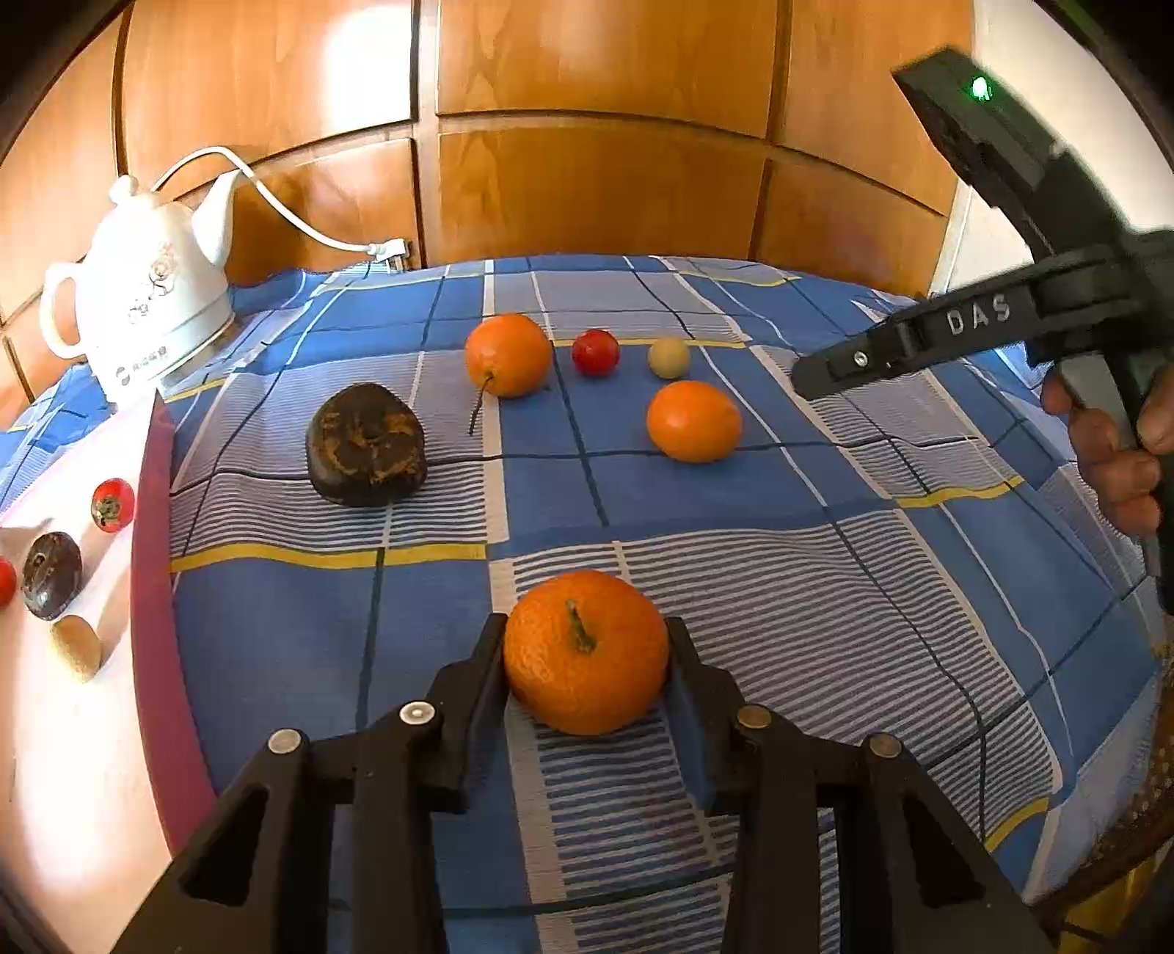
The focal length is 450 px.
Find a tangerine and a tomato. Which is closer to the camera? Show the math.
Tangerine: at (585, 637), depth ≈ 9.3 cm
Tomato: at (593, 352), depth ≈ 22.4 cm
Comparison: 9.3 < 22.4
Closer: tangerine
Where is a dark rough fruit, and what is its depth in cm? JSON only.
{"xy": [365, 439], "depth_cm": 14.6}
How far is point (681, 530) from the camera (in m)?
0.157
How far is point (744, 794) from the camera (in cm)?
6.1
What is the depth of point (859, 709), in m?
0.103
